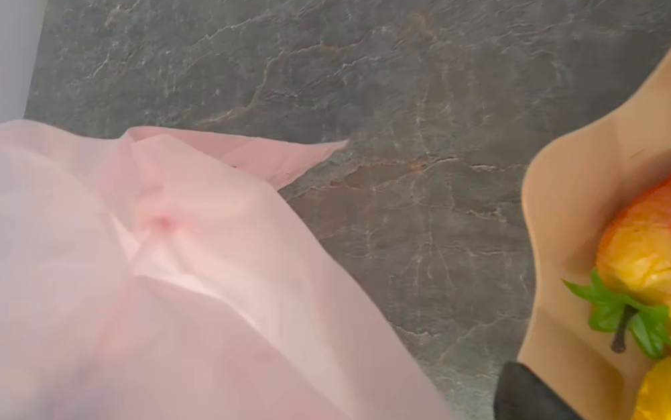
Prompt: What is the depth value of the spot at pixel (48, 96)?
Response: about 60.9 cm

Prompt: What is the depth value of the spot at pixel (560, 200)?
Response: about 22.1 cm

Prompt: What is the depth value of the spot at pixel (33, 79)?
Response: about 63.9 cm

